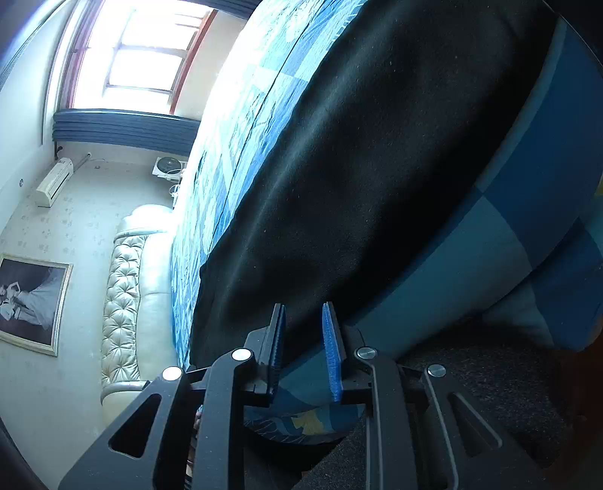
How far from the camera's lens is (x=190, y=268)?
0.708 meters

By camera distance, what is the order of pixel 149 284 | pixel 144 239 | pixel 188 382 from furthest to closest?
pixel 144 239 → pixel 149 284 → pixel 188 382

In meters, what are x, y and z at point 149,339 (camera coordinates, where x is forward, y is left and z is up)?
(1.079, 0.932, -0.516)

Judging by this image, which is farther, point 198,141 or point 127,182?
point 127,182

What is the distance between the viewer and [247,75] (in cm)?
41.1

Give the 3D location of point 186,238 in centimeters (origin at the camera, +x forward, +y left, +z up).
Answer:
(92.4, 52.5, 6.4)

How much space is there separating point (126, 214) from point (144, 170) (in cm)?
95.3

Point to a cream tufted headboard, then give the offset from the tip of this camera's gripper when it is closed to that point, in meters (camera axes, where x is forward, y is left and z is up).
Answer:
(127,286), offset (1.140, 1.259, -0.201)

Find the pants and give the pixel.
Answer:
[358, 169]

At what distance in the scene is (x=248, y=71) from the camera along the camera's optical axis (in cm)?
42.3

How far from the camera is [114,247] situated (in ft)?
4.788

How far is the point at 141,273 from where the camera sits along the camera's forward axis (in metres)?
1.355

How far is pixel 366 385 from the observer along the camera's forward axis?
0.066 metres

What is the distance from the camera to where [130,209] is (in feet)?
6.387

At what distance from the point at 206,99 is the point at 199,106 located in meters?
0.129

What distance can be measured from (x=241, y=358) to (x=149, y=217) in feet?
6.986

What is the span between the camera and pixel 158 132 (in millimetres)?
2233

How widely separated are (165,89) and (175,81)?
0.606 ft

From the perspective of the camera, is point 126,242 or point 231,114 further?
point 126,242
